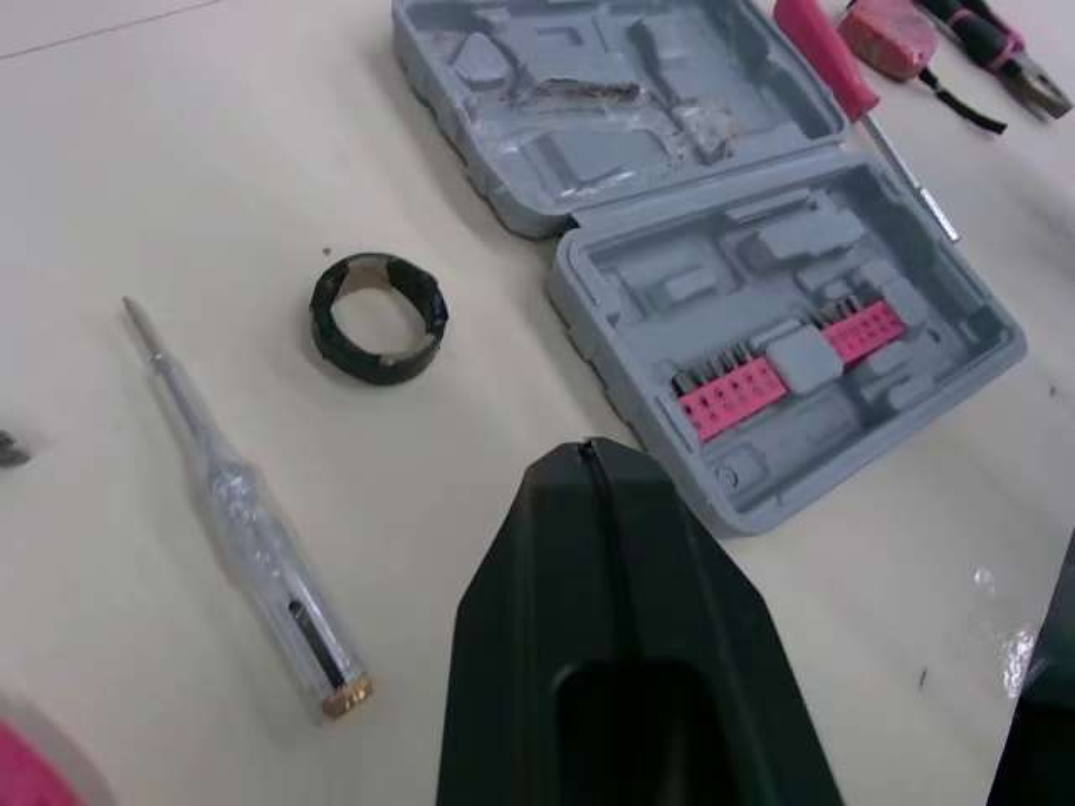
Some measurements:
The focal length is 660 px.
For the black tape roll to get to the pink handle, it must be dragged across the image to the right.
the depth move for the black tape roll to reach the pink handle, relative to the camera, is farther
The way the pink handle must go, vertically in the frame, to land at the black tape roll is down.
